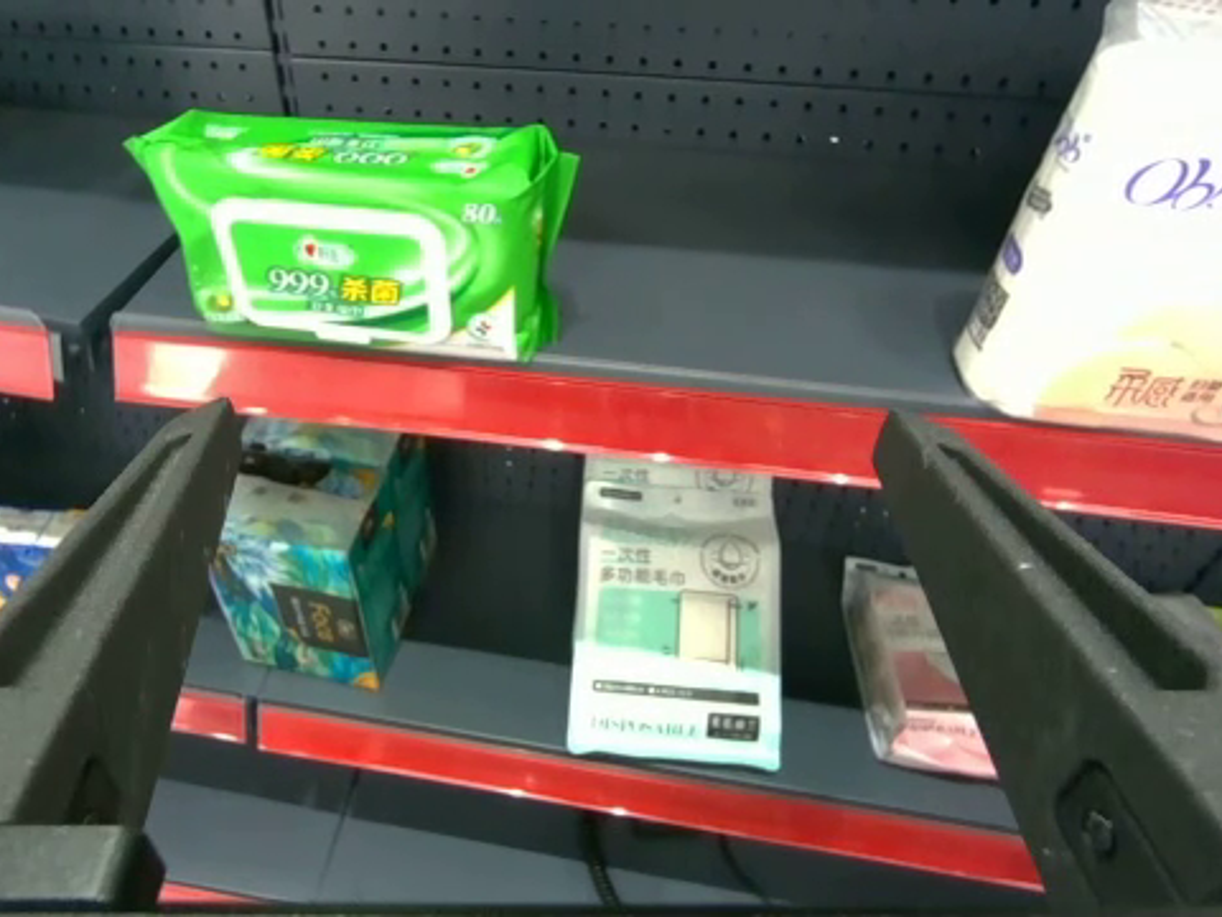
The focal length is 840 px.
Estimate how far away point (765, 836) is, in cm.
66.5
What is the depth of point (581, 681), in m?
0.661
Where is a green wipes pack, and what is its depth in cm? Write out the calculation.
Position in the image: (367, 230)
Edges: (345, 342), (353, 123)
Size in pixels = √((353 - 345)² + (342 - 123)²) = 219 px
Actual size ≈ 10.3 cm
Distance = focal length · actual size / size in pixels = 840 · 10.3 / 219 = 39.5 cm
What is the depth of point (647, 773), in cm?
64.8
